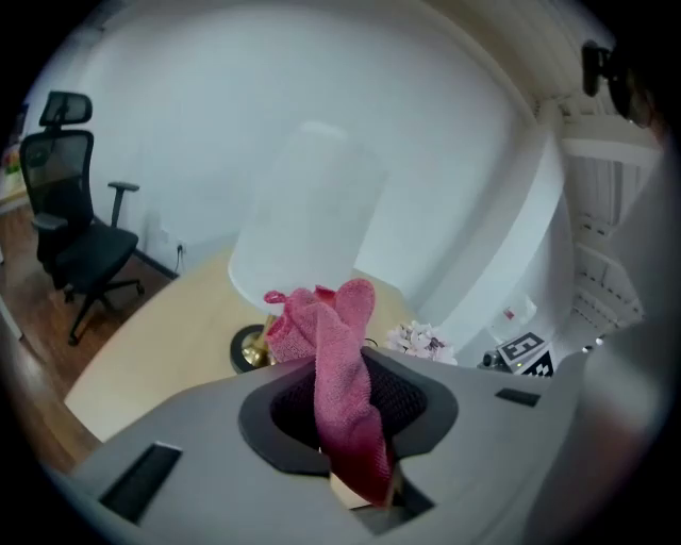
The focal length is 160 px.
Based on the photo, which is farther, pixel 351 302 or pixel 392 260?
pixel 392 260

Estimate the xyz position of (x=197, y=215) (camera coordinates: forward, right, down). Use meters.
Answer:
(0.796, -0.934, -0.343)

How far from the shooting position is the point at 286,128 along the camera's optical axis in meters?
0.655

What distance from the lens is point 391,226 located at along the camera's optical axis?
3.090ft

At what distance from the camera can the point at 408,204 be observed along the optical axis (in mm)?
891

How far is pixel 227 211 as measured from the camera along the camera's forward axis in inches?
32.12

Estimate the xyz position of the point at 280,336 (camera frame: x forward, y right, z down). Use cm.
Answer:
(10.5, -4.4, 4.9)

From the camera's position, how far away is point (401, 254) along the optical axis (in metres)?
1.033

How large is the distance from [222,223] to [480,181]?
1.738 meters

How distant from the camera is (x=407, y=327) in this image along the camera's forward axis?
0.370m

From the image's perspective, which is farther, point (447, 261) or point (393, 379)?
point (447, 261)

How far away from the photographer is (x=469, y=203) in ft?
2.950

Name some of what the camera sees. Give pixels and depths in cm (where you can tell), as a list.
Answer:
- white shade (306, 218)
- pink cloth (341, 374): 7.9 cm

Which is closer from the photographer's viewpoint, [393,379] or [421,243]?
[393,379]

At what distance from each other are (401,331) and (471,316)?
1.116 metres

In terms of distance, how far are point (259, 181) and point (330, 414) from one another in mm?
1007

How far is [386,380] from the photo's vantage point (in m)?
0.074

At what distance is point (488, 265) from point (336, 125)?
4.078 feet
